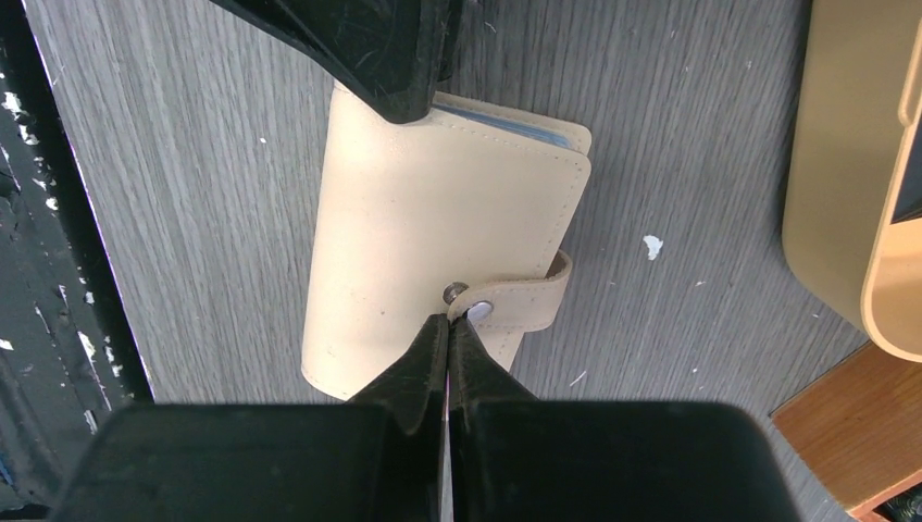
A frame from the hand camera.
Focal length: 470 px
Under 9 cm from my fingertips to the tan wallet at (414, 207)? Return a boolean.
True
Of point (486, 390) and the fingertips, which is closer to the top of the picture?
The fingertips are nearer the top of the picture than point (486, 390).
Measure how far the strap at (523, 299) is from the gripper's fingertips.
My estimate: 2.6 cm.
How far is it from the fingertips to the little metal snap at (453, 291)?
Approximately 1.3 cm.
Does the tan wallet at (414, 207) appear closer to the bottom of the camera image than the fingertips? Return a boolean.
False.
